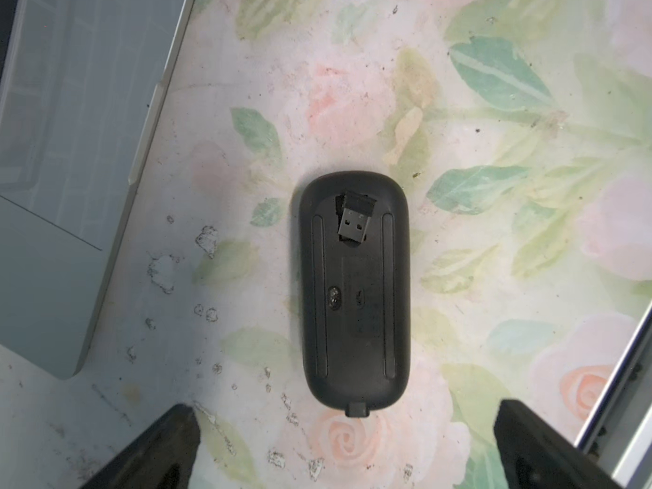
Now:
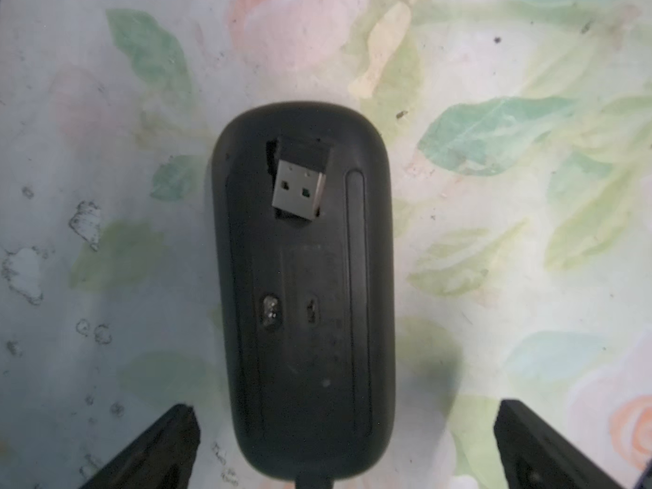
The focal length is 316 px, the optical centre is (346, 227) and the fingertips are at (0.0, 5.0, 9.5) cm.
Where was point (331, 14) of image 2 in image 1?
[372, 113]
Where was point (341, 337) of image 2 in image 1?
[377, 314]
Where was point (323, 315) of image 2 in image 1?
[366, 300]
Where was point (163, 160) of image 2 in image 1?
[260, 200]
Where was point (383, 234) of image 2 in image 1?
[404, 252]
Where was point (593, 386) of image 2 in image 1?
[547, 359]
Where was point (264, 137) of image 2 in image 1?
[334, 192]
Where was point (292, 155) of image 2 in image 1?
[352, 205]
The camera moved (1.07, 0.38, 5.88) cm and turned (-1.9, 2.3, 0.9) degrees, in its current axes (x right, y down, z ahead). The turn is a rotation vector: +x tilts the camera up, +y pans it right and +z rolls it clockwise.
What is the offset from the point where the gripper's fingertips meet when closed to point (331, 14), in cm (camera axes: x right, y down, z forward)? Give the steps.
In image 1: (372, 113)
Lens distortion: small
Without the rotation = (372, 113) rotated by (1.9, -2.3, -0.9) degrees = (358, 101)
Shift in y = 101 - 14 = 87 px
Pixels from centre = 101 - 227 = -126 px
Depth = (focal length · move down - pixels from centre · move ahead) / shift = (316 · 0.38 - (-126) · 5.88) / 87 = (120.08 - (-740.88)) / 87 = 860.96 / 87 = 9.9 cm
Right of the camera ≈ -0.5 cm
Down from the camera ≈ -6.3 cm
From the fingertips = (right, down, depth) - fingertips = (-0.5, -6.3, 9.9) - (0.0, 5.0, 9.5) = (-0.5, -11.3, 0.4) cm
Would closing now pinch that exact spot? no
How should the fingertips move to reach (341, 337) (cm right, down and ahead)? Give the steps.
In image 1: (377, 314)
Lens distortion: small, but non-square pixels can throw off triangulation
Estimated depth ≈ 9.3 cm
Right of the camera ≈ -0.2 cm
Down from the camera ≈ 3.0 cm
From the fingertips = (right, down, depth) - fingertips = (-0.2, 3.0, 9.3) - (0.0, 5.0, 9.5) = (-0.2, -2.0, -0.2) cm
Would closing now pinch that exact spot? no
